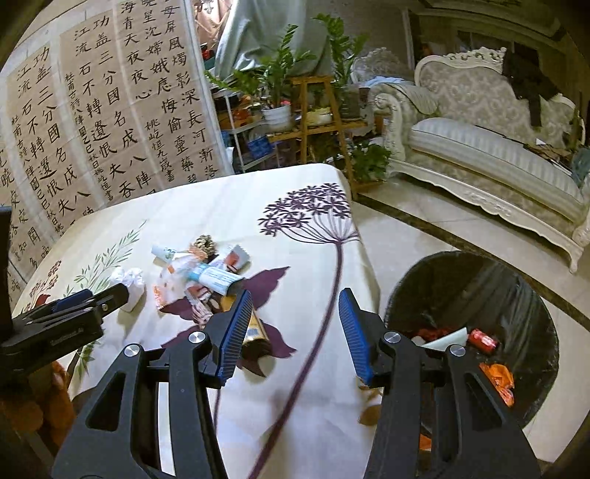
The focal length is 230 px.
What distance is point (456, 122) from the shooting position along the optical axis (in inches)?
42.32

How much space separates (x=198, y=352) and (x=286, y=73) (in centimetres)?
144.9

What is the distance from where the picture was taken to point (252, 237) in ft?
0.82

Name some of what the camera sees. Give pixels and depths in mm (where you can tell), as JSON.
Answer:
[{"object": "black-lined bin", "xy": [476, 317], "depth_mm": 253}, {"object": "ornate sofa", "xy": [490, 147]}, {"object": "wooden rack", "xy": [313, 107], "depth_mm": 1070}, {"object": "gold can", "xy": [254, 328]}]

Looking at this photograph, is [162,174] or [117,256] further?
[162,174]

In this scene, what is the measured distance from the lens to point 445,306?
0.30 metres

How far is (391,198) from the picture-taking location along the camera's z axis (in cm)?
136.6

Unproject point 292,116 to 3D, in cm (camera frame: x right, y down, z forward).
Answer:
(-2.0, -64.2, 108.0)

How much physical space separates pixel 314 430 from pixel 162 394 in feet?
0.38

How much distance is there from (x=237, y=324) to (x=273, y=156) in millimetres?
1490

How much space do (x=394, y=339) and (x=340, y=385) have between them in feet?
0.24

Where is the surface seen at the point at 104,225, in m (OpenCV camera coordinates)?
(-0.418, -0.028, 0.366)

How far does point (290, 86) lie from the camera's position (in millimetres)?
1095

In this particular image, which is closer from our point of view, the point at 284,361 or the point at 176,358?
the point at 176,358

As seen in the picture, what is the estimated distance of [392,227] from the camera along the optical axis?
3.819 feet

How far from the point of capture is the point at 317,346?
145 millimetres

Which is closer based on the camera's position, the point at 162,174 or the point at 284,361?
the point at 284,361

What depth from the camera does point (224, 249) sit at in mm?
241
